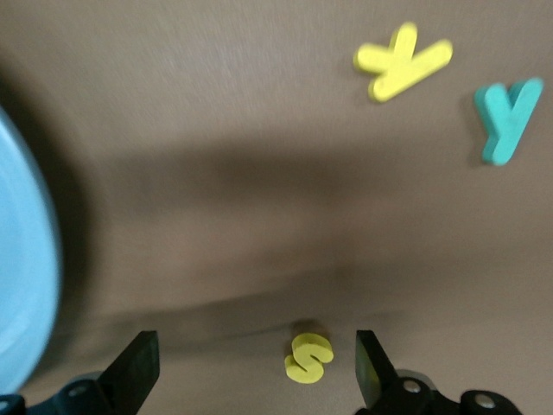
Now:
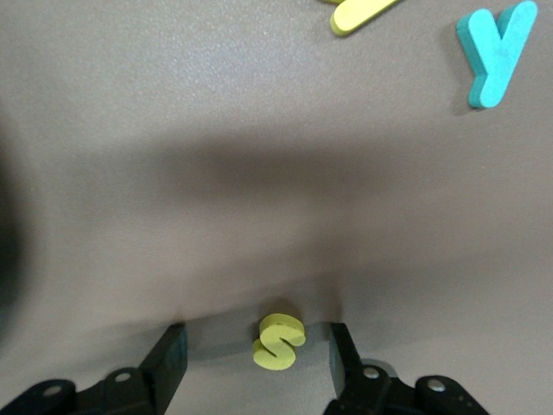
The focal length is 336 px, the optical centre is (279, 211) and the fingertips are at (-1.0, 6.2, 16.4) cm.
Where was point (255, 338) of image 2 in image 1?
[287, 353]
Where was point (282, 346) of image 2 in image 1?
[313, 362]
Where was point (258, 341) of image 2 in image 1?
[291, 357]
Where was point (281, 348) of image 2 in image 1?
[311, 364]
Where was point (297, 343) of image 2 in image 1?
[326, 360]
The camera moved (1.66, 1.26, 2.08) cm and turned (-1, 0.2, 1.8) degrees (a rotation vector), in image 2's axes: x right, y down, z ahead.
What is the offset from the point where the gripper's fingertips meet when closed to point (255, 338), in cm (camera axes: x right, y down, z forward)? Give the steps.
Same point in image 1: (287, 353)
Lens distortion: small
With the camera's turn undone = (287, 353) rotated by (1, -0.2, -1.8) degrees = (290, 346)
Parallax in x = 290 - 255 = 35 px
Pixels from centre = 290 - 279 = 11 px
Depth = (focal length * move right - pixels from centre * move ahead) / parallax = (336 * 1.66 - 11 * 2.08) / 35 = (557.76 - 22.88) / 35 = 534.88 / 35 = 15.3 cm
Right of the camera = (x - centre x) * depth / focal length = (255 - 279) * 15.3 / 336 = -1.1 cm
Down from the camera = (y - centre y) * depth / focal length = (338 - 211) * 15.3 / 336 = 5.8 cm
Offset = (right, down, depth) - fingertips = (-1.1, 5.8, 15.3) - (-1.0, 6.2, 16.4) = (-0.1, -0.4, -1.1) cm
If I closed now, would that point be between the fingertips? yes
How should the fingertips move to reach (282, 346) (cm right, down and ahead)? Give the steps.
Same point in image 1: (313, 362)
Lens distortion: small
With the camera's turn undone = (313, 362) rotated by (1, -0.2, -1.8) degrees = (316, 354)
Parallax in x = 316 - 282 = 34 px
Pixels from centre = 316 - 279 = 37 px
Depth = (focal length * move right - pixels from centre * move ahead) / parallax = (336 * 1.66 - 37 * 2.08) / 34 = (557.76 - 76.96) / 34 = 480.8 / 34 = 14.1 cm
Right of the camera = (x - centre x) * depth / focal length = (282 - 279) * 14.1 / 336 = 0.1 cm
Down from the camera = (y - centre y) * depth / focal length = (346 - 211) * 14.1 / 336 = 5.7 cm
Offset = (right, down, depth) - fingertips = (0.1, 5.7, 14.1) - (-1.0, 6.2, 16.4) = (1.1, -0.5, -2.3) cm
If I closed now, would that point be between the fingertips? yes
